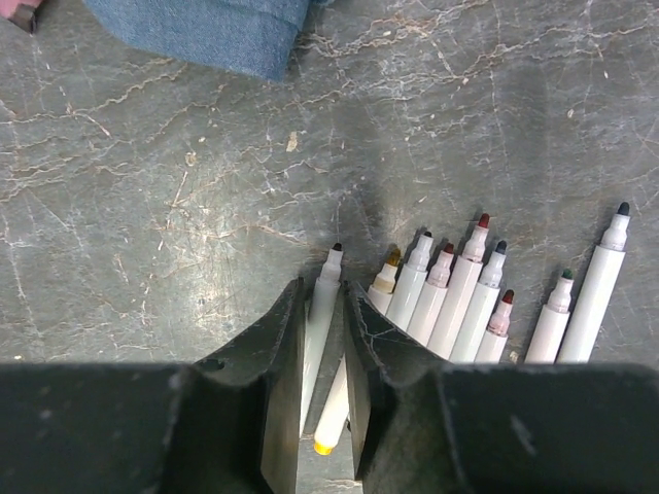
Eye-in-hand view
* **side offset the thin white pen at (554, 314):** Right 8.4 centimeters
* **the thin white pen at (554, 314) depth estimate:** 14.5 centimeters
